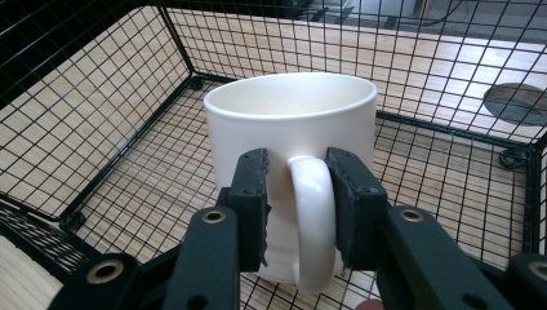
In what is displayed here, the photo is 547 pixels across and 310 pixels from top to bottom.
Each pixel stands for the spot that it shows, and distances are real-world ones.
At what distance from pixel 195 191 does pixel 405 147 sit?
6.84 inches

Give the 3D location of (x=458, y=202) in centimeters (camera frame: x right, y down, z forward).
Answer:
(12.5, 3.2, 18.8)

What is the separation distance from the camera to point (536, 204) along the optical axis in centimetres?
17.4

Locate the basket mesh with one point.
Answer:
[97,97]

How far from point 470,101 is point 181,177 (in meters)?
0.26

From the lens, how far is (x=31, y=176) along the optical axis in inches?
11.24

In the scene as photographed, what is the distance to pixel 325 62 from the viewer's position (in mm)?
282

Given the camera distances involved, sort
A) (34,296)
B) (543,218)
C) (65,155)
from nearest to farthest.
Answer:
(543,218)
(34,296)
(65,155)

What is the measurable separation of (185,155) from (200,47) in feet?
0.60

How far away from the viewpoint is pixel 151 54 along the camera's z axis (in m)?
0.39

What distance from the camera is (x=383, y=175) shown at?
21.0 centimetres

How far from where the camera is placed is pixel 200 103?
0.985 ft

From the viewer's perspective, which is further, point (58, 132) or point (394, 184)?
point (58, 132)

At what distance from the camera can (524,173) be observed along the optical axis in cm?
19.0

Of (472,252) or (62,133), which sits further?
(62,133)

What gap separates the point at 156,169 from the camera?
257 millimetres

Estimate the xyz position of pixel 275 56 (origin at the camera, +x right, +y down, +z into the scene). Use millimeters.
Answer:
(3, -114, 326)

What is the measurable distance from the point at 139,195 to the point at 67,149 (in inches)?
5.12
